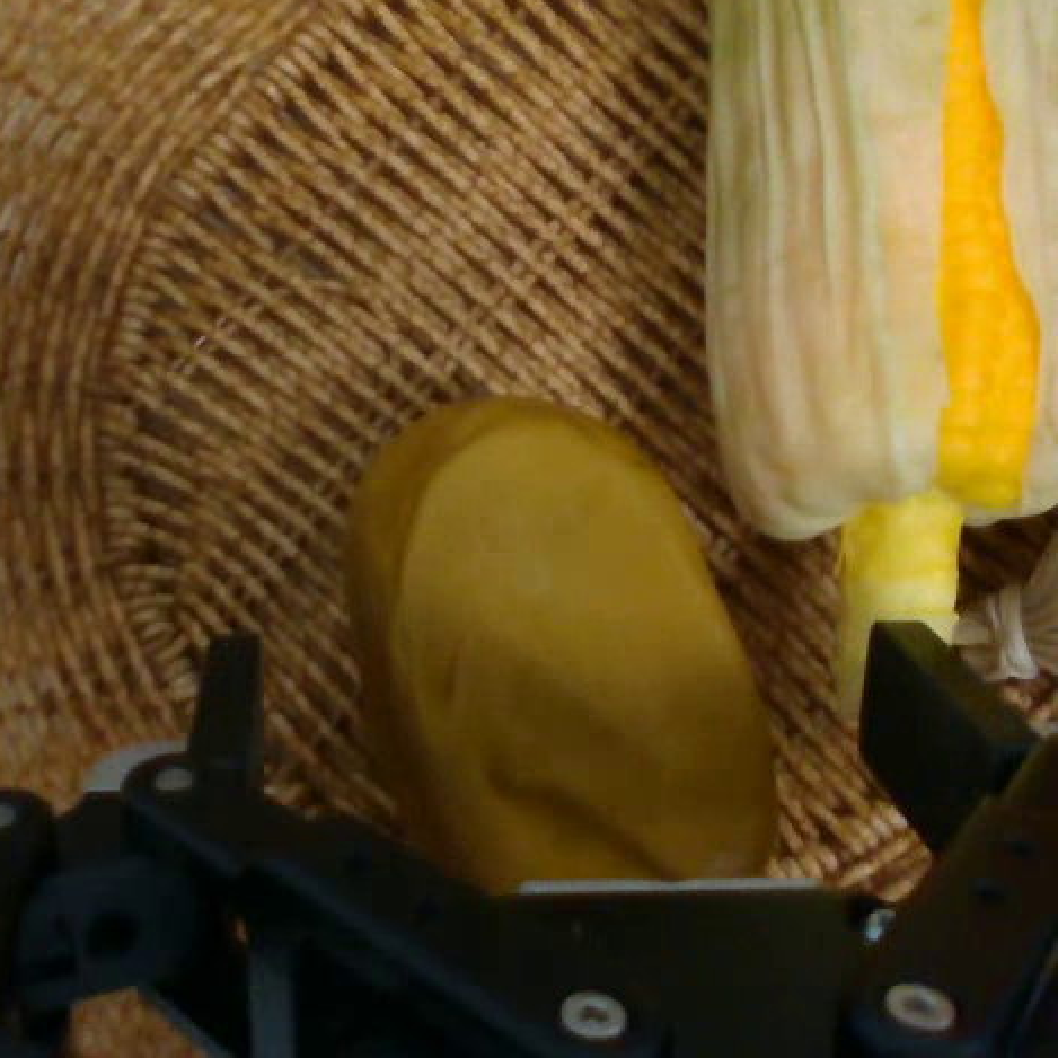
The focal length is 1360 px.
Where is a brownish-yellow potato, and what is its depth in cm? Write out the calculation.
Pixel: (562, 655)
Edge pixels: (361, 670), (730, 623)
Apparent size = √((730 - 361)² + (670 - 623)²) = 372 px
Actual size ≈ 5.5 cm
Distance from the camera = focal length × actual size / apparent size = 1360 × 5.5 / 372 = 20.1 cm
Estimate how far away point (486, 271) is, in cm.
24.3
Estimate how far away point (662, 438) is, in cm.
23.7
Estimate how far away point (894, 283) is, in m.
0.193
